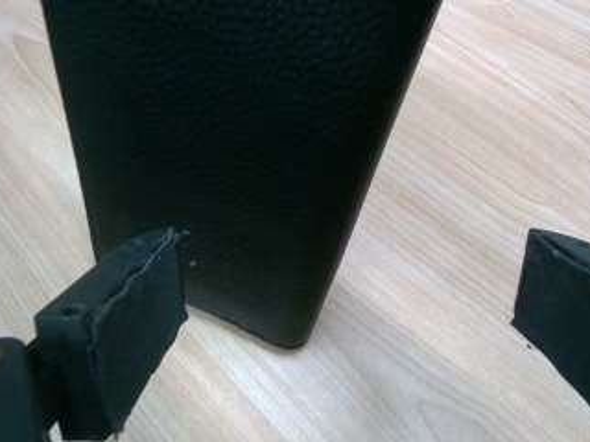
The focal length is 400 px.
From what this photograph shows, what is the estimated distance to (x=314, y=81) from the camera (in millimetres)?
99

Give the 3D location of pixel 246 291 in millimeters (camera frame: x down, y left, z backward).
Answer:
(27, 18, -151)

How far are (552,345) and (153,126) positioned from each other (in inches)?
4.58

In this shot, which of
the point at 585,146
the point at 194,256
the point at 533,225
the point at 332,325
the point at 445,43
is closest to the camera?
the point at 194,256

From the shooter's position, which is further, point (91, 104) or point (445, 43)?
point (445, 43)

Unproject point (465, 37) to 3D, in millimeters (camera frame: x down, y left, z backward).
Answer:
(-135, -125, -287)

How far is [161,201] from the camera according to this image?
0.139 m

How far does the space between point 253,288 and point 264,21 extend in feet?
0.296

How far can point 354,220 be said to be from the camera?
131 millimetres

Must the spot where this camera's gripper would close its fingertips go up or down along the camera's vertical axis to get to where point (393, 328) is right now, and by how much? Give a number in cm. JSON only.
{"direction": "down", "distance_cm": 4.2}

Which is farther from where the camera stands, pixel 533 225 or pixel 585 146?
pixel 585 146

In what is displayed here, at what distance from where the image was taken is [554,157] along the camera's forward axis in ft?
0.752

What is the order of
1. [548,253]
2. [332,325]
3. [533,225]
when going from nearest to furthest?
1. [548,253]
2. [332,325]
3. [533,225]

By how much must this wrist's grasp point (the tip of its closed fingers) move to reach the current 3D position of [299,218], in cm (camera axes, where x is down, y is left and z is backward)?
(-0.7, 1.3, -1.2)

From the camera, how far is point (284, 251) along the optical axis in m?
0.134

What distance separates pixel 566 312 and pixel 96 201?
0.147 metres

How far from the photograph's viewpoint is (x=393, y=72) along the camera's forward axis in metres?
0.096

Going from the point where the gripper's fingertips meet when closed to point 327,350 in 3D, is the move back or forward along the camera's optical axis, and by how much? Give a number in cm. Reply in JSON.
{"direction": "forward", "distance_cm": 5.9}

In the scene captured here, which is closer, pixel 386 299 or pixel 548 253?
pixel 548 253

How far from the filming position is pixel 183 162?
0.126 meters

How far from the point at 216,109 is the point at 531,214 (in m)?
0.179

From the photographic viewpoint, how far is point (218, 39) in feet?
0.333

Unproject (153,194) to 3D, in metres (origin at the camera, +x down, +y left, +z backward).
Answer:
(-0.009, 0.047, -0.138)

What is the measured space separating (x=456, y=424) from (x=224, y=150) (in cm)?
13.8

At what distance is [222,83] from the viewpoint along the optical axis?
0.108m

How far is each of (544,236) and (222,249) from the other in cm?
10.0

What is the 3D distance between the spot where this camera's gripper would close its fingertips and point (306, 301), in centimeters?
4.4
